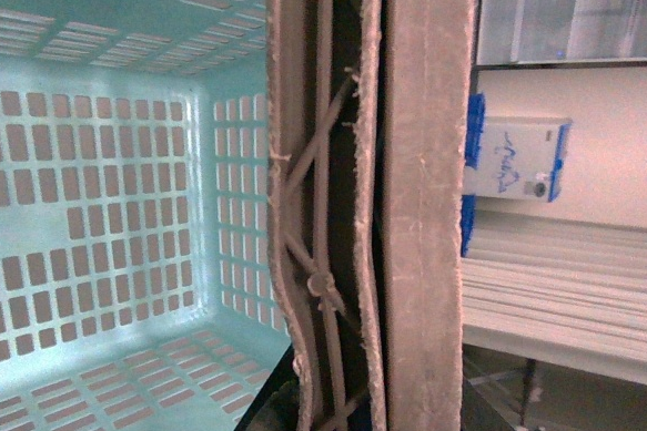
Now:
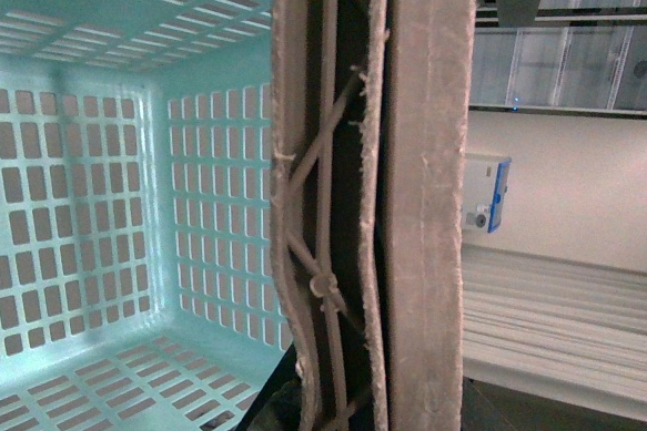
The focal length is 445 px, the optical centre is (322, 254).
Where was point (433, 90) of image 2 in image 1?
moved
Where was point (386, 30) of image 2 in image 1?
moved
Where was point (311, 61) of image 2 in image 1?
moved
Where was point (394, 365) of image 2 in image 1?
moved
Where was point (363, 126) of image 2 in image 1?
moved
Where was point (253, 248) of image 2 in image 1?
hidden
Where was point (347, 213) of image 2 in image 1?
moved
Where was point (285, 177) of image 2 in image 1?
moved
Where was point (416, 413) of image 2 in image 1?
moved
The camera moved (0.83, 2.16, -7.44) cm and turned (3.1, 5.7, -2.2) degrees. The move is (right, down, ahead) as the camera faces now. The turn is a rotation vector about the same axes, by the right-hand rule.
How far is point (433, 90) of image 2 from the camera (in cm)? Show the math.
Same point in image 1: it moved, so can't triangulate
Estimated depth ≈ 7.5 cm
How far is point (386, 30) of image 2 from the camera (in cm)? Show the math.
Same point in image 1: it moved, so can't triangulate
Estimated depth ≈ 7.3 cm
